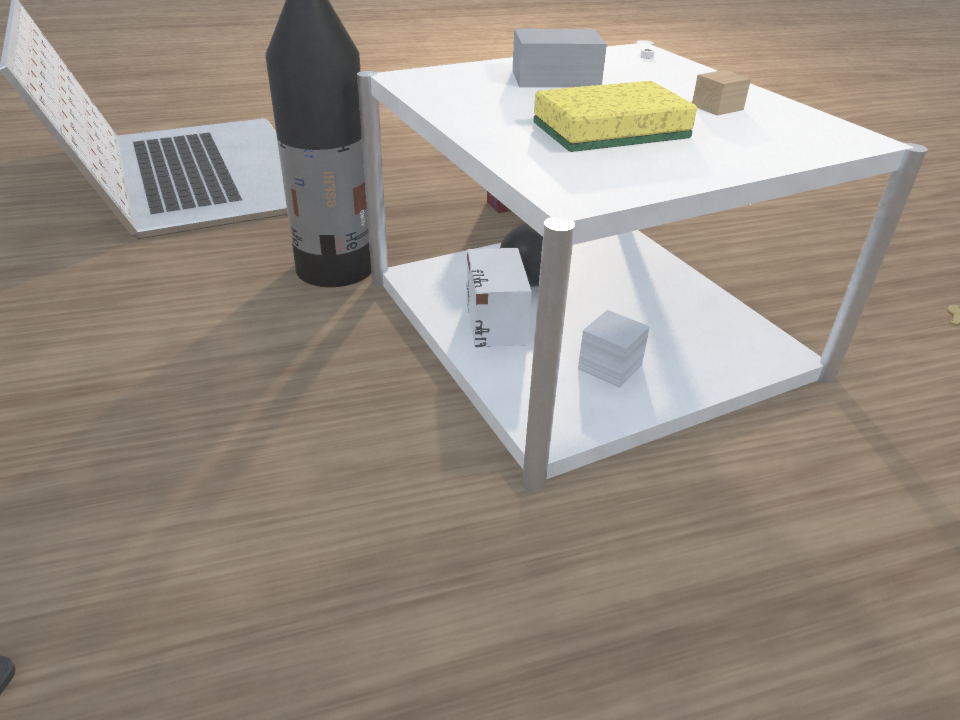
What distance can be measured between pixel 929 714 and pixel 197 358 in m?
0.63

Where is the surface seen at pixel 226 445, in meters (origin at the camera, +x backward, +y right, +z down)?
(-0.605, -0.208, 0.070)

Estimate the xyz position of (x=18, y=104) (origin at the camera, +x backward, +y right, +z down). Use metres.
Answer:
(-1.257, -0.787, -0.435)

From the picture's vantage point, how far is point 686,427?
25.02 inches

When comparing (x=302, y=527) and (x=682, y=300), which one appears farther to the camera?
(x=682, y=300)

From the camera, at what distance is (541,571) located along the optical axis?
513 millimetres

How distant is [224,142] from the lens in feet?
3.64

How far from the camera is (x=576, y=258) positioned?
83.8cm

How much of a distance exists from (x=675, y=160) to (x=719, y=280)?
1.117 ft

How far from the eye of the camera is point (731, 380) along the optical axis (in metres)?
0.66

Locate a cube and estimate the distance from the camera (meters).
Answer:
[613, 348], 0.635 meters

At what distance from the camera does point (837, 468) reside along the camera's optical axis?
601mm

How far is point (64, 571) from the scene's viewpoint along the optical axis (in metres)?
0.50

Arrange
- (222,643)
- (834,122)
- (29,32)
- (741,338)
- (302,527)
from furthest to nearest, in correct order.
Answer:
(29,32)
(741,338)
(834,122)
(302,527)
(222,643)

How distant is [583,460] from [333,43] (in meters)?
0.44

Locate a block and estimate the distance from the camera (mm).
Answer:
(721,92), 602 mm

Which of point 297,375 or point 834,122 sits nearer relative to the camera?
point 834,122

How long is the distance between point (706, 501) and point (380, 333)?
13.78 inches

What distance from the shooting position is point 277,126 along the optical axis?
721mm
